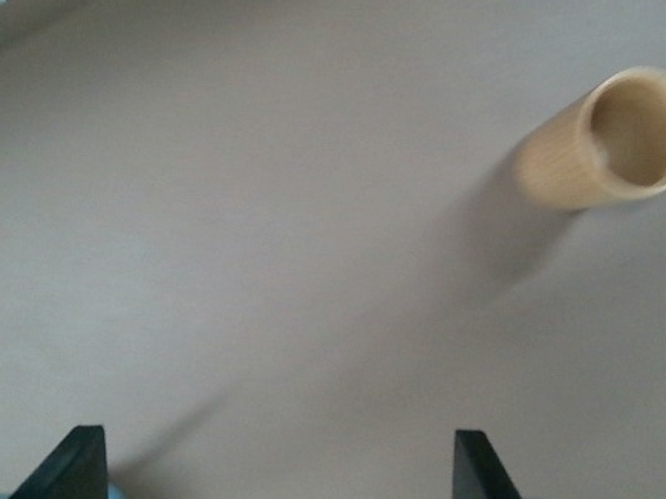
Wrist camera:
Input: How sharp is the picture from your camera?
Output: It's rather blurry.
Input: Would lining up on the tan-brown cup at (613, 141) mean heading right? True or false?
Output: true
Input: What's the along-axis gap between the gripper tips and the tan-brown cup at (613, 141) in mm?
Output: around 327 mm
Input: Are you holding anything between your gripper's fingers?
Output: No, nothing is between them.
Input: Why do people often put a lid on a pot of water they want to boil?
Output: It traps heat, so it boils faster.
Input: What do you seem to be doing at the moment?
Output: I seem to be moving over a mostly bare surface, perhaps to pick up a cup-like object.
